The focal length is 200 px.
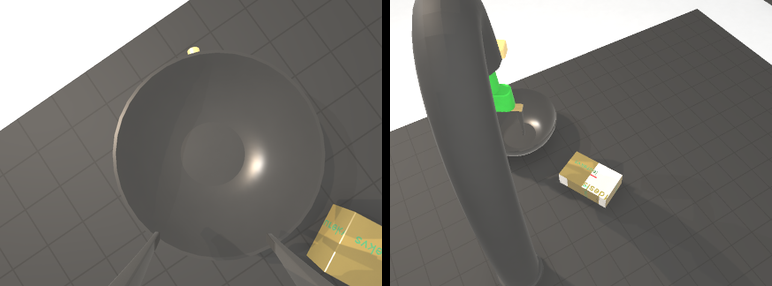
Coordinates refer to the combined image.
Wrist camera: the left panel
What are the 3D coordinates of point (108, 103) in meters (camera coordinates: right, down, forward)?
(-0.108, -0.051, 0.270)

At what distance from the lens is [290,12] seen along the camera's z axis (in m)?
0.268

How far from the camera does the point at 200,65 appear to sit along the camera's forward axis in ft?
0.696

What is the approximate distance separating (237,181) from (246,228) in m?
0.058

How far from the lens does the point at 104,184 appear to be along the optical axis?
264mm

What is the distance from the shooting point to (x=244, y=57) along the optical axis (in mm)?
196

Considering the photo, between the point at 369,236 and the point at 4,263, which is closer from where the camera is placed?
the point at 369,236

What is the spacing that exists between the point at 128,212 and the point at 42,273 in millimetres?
136

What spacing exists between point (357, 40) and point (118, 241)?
0.400 m

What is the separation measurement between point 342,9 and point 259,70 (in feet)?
0.566

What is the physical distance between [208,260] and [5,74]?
1.666m

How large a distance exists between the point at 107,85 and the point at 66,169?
123mm

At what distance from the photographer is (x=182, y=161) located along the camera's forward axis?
0.257 metres

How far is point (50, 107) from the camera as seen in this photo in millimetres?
273

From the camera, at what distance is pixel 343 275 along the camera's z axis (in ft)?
0.687

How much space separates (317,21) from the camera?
0.871ft

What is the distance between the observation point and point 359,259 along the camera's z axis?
210mm

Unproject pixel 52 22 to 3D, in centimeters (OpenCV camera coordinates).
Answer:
(-86.1, -74.5, 129.7)

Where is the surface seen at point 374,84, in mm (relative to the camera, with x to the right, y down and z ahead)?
(232, -73, 257)
